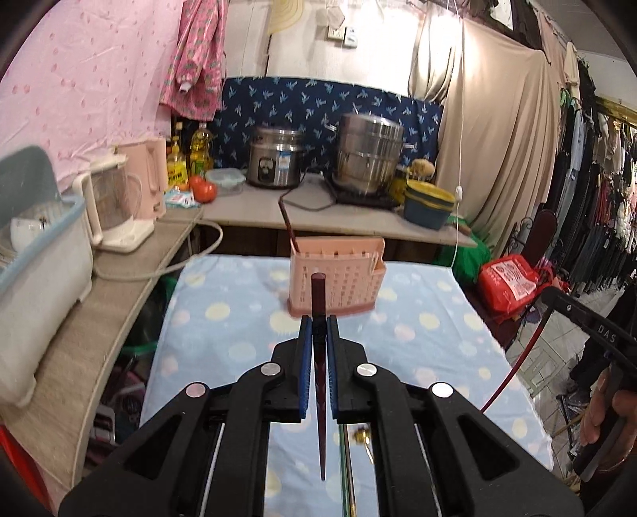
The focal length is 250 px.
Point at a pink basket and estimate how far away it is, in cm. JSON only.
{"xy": [352, 266], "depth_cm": 42.9}
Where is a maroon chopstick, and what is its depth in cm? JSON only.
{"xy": [319, 325], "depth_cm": 11.4}
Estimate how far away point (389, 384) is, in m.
0.064
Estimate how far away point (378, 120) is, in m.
0.790
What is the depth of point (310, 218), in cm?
80.9
